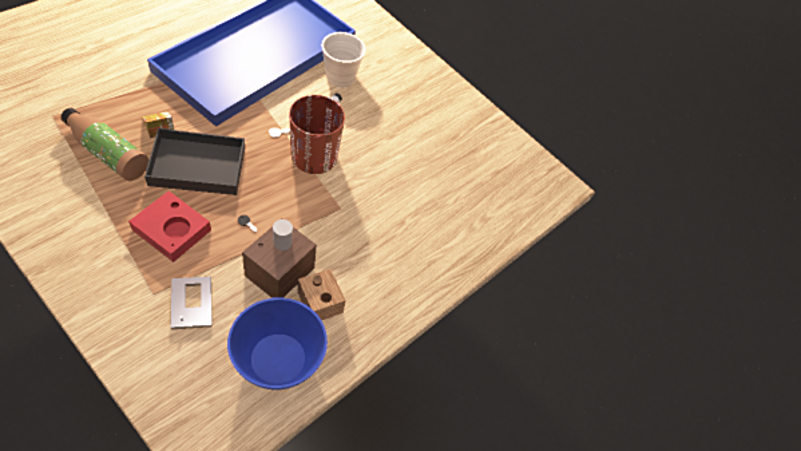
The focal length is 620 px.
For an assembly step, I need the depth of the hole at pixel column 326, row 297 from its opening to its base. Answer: about 0.030 metres
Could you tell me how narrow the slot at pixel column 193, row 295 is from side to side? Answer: about 0.023 metres
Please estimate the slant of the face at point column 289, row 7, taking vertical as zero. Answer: about 89 degrees
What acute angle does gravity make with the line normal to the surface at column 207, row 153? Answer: about 0 degrees
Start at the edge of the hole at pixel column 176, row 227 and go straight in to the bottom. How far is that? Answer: about 0.016 metres
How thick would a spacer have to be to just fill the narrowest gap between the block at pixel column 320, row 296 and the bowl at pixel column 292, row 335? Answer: about 0.012 metres
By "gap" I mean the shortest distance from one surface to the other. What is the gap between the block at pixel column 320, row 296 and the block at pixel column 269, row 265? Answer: about 0.010 metres
